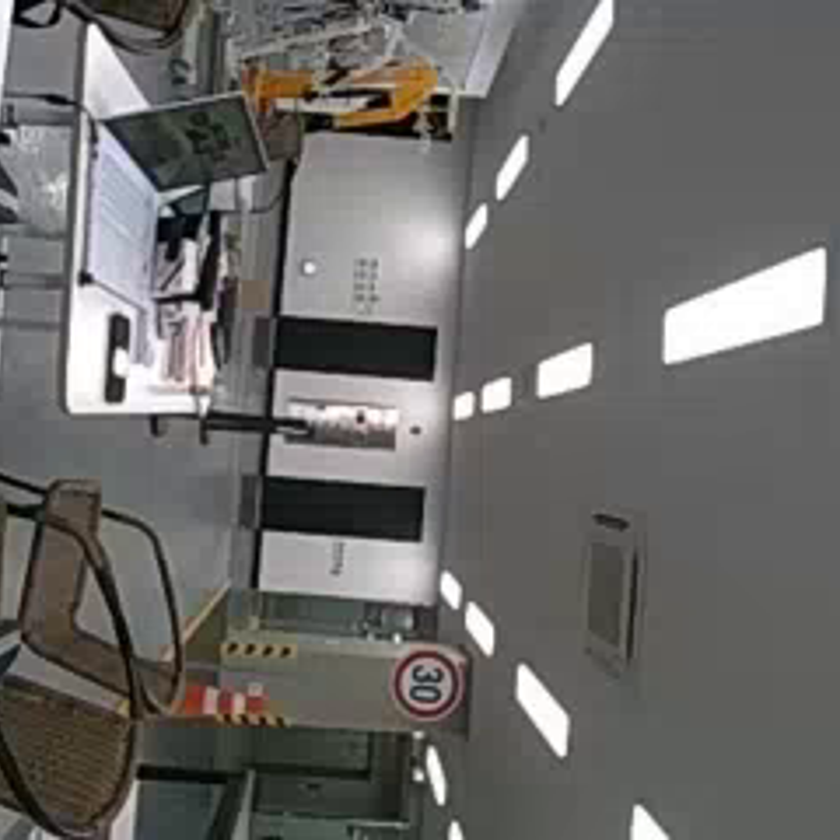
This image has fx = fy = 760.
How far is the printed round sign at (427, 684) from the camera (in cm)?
475.3
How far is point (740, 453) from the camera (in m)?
3.030
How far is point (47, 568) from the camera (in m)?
1.822
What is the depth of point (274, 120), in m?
4.492
